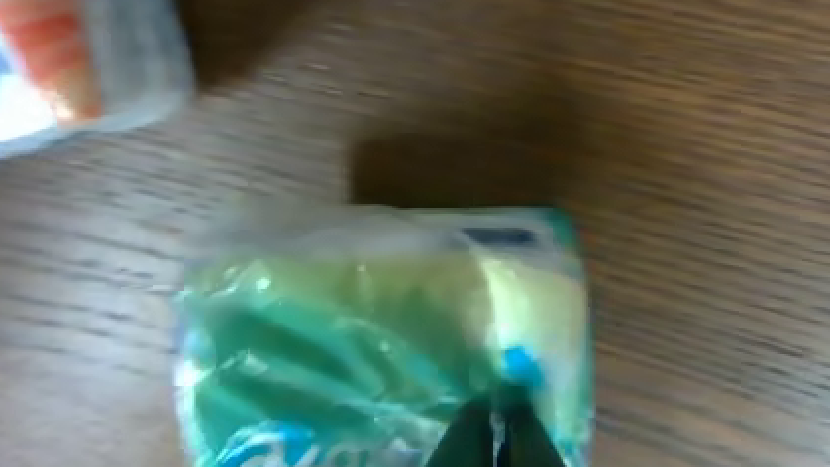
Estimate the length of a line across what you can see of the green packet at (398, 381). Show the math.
True span ≈ 6.1 cm
Endpoints: (176, 390), (590, 374)
Apparent span = √((590 − 176)² + (390 − 374)²) = 414 px
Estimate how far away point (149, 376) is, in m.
0.13
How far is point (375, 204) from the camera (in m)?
0.11
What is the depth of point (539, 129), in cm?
9.7
